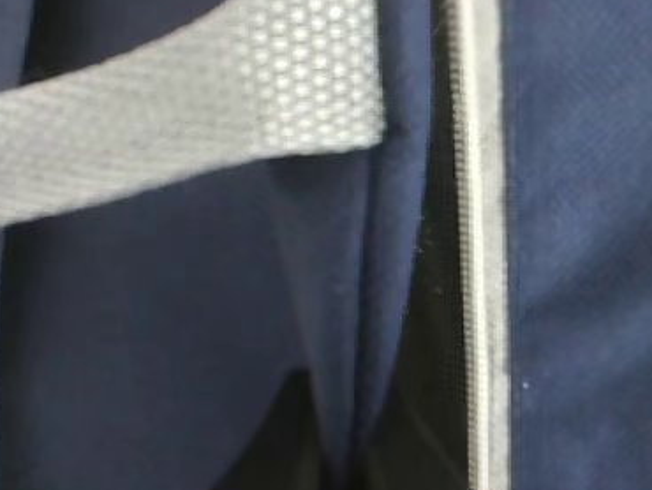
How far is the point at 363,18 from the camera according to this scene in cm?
9.5

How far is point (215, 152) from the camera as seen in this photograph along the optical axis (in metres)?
0.101

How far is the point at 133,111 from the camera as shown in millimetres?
101

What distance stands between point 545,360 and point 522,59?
0.138 ft

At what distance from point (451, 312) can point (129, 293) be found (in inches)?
1.84

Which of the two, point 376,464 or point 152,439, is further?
point 152,439

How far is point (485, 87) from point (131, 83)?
0.138ft

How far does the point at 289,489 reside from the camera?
0.085 metres

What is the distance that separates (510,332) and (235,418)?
4.2 cm

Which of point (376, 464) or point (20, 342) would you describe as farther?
point (20, 342)

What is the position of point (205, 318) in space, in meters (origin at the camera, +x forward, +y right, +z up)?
(0.125, -0.017, -0.011)

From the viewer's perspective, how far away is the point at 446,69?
104mm

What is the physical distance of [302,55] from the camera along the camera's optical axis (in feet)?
0.313

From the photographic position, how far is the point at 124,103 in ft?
0.331

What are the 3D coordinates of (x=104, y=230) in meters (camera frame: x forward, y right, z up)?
(0.124, -0.032, 0.002)

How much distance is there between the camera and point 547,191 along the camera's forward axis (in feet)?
0.377

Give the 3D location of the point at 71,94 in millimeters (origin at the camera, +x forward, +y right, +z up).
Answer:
(102, -30, 18)

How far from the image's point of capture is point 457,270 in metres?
0.114

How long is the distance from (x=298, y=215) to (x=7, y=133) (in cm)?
3.6
